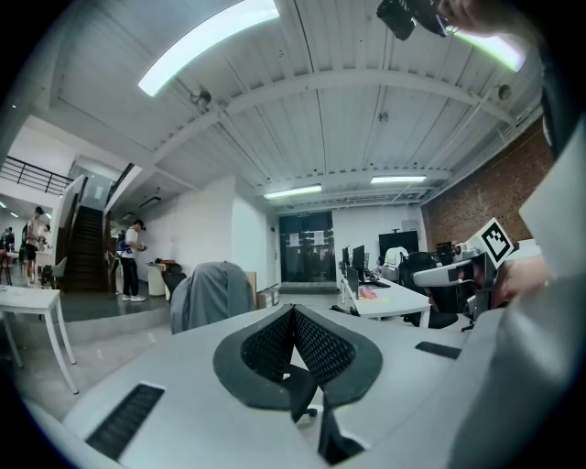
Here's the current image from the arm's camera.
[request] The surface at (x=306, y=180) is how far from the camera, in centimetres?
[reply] 300.4 cm
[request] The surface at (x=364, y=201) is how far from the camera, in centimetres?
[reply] 400.5 cm
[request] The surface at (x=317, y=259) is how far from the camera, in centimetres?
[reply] 463.8 cm
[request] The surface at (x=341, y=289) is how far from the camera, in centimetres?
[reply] 408.7 cm
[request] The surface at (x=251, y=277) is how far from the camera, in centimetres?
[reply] 267.9 cm
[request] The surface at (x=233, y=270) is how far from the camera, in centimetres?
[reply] 86.8 cm
